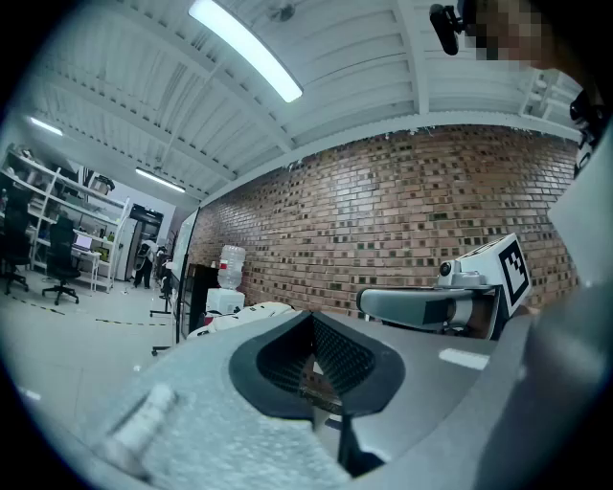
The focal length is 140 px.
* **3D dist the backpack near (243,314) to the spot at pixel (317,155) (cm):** 161.8
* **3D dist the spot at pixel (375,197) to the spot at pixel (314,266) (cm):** 71.1
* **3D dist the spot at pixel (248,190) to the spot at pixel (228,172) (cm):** 96.9
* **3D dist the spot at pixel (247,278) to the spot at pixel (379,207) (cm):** 147.4
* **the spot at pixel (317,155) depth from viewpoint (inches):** 57.1
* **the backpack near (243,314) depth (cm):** 76.6
